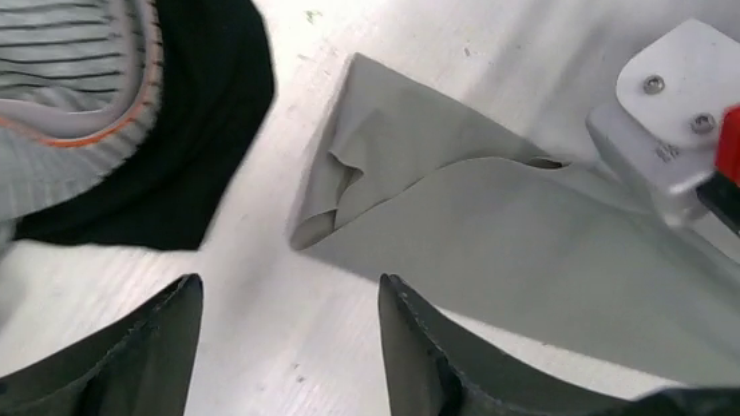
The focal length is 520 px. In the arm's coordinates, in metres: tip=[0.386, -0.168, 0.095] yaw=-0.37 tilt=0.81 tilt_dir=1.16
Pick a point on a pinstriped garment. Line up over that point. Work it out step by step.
Pinstriped garment: pixel (22, 35)
Going straight down, the gripper lands at: (290, 246)
Gap right in the picture ≈ -0.099 m
Gap up in the picture ≈ 0.081 m
Picture right, in the arm's axes = (cos(yaw), sin(yaw)) = (cos(-0.37), sin(-0.37)) = (0.932, -0.362)
Picture up, in the arm's axes = (-sin(yaw), cos(yaw)) = (0.362, 0.932)
Move = gap right · picture right + gap up · picture up = -0.099 · (0.932, -0.362) + 0.081 · (0.362, 0.932) = (-0.063, 0.111) m
Goal = tip + move = (0.386, -0.168) + (-0.063, 0.111) = (0.323, -0.057) m
Distance to move = √((-0.063)² + 0.111²) = 0.128 m
Lined up before the move (within 0.02 m)? 0.128 ≥ 0.02, so no
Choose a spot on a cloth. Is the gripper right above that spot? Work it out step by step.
Cloth: pixel (423, 191)
Going straight down, the gripper lands at: (290, 246)
Gap right in the picture ≈ 0.058 m
Gap up in the picture ≈ 0.024 m
Picture right, in the arm's axes = (cos(yaw), sin(yaw)) = (cos(-0.37), sin(-0.37)) = (0.932, -0.362)
Picture up, in the arm's axes = (-sin(yaw), cos(yaw)) = (0.362, 0.932)
Move = gap right · picture right + gap up · picture up = 0.058 · (0.932, -0.362) + 0.024 · (0.362, 0.932) = (0.063, 0.001) m
Goal = tip + move = (0.386, -0.168) + (0.063, 0.001) = (0.449, -0.167) m
Distance to move = √(0.063² + 0.001²) = 0.063 m
Lined up (within 0.02 m)? 0.063 ≥ 0.02, so no
